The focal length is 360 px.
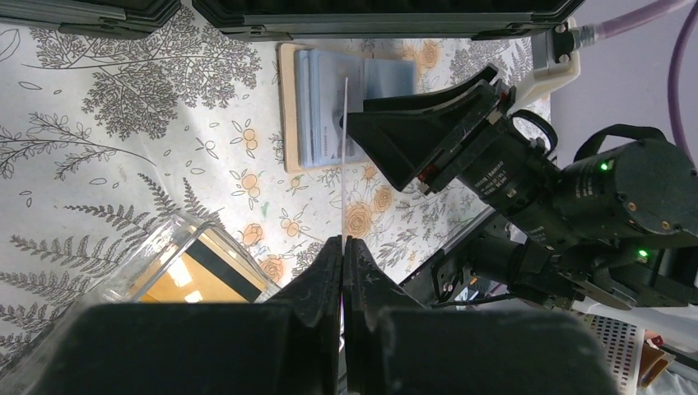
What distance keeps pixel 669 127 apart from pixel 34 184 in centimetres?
77.4

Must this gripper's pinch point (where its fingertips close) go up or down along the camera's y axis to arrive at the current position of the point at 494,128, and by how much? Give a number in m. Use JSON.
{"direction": "up", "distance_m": 0.068}

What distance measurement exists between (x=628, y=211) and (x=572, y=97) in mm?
523

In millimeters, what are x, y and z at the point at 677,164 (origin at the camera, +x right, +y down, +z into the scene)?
(187, -21, 200)

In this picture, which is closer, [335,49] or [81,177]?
[81,177]

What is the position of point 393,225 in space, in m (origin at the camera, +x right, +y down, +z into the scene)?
(0.048, 0.028, 0.407)

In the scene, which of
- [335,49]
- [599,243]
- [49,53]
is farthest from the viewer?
[335,49]

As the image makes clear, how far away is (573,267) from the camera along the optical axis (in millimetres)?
282

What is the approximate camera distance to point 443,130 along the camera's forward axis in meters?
0.253

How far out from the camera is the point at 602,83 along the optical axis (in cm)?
58.1

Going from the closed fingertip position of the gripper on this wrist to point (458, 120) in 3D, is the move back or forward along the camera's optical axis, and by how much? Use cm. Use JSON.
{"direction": "forward", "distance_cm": 9.3}

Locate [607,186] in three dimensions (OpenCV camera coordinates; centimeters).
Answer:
(14.8, -0.9, 20.2)

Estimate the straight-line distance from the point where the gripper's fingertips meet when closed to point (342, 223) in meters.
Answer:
0.186

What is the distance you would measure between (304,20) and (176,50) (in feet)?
0.323

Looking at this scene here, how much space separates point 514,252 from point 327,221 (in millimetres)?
279

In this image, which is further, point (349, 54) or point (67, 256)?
point (349, 54)

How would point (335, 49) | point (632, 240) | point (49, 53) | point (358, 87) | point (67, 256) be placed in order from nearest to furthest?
1. point (49, 53)
2. point (67, 256)
3. point (632, 240)
4. point (335, 49)
5. point (358, 87)

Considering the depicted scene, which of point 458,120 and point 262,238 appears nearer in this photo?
point 458,120

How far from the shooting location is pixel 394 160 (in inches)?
11.23

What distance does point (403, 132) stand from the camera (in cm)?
27.2

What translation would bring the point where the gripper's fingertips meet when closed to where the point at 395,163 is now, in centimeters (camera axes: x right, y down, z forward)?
(3.8, -4.9, 13.6)

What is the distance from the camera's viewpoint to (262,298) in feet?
0.994

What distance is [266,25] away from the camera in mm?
192

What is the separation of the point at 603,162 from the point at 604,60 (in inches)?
19.19

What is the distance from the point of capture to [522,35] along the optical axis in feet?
0.697

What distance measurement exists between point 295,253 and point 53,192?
17.9 cm

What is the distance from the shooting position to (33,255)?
7.95 inches
